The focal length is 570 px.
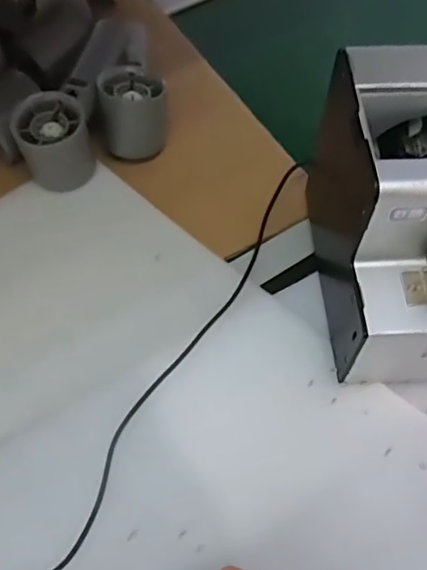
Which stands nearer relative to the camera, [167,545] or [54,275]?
[167,545]

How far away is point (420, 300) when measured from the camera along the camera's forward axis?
363 millimetres

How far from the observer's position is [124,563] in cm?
33.6

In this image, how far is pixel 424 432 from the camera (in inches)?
14.88

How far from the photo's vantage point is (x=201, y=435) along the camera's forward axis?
37.7 centimetres

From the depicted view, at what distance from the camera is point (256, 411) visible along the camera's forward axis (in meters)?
0.386

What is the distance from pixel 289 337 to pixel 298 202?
5.34 inches

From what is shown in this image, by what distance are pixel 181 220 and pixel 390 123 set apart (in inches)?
7.34

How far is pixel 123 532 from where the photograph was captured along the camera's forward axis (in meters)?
0.346

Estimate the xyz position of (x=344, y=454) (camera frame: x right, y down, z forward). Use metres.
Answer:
(0.088, 0.114, 0.372)

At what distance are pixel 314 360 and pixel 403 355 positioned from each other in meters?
0.063

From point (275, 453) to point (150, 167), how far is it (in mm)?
278

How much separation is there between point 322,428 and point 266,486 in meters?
0.056

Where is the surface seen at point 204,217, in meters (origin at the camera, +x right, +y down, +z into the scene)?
(-0.008, -0.056, 0.501)

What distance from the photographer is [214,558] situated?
0.340m

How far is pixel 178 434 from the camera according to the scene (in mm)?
377

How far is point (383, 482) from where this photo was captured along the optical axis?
0.362 metres

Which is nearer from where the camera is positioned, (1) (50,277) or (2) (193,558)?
(2) (193,558)

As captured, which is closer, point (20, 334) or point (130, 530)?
point (130, 530)

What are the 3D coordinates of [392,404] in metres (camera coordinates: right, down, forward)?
(0.126, 0.084, 0.391)

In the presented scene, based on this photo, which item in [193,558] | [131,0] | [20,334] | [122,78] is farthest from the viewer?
[131,0]

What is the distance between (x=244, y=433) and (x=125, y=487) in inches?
3.39

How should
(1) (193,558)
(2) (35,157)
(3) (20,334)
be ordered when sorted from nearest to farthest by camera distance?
(1) (193,558)
(3) (20,334)
(2) (35,157)
